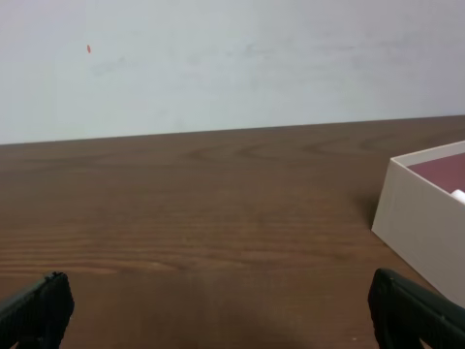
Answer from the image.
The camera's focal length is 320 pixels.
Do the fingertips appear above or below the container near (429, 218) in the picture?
below
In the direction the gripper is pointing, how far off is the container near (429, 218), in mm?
159
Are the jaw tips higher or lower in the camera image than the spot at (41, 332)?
higher
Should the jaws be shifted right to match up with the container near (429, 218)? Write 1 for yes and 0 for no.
1
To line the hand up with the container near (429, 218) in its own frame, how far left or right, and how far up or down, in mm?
191 right; 83 down
